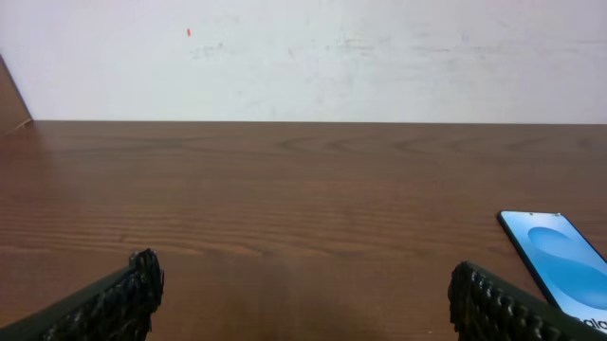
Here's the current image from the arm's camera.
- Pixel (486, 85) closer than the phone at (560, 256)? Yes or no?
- no
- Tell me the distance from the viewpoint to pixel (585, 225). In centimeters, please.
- 36.0 centimeters or so.
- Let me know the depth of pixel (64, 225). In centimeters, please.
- I'd estimate 36.2 centimeters.
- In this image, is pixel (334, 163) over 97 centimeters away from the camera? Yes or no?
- no
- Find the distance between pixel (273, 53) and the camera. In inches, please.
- Its depth is about 21.9 inches.
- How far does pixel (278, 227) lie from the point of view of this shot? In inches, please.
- Pixel (278, 227) sits about 14.2 inches away.
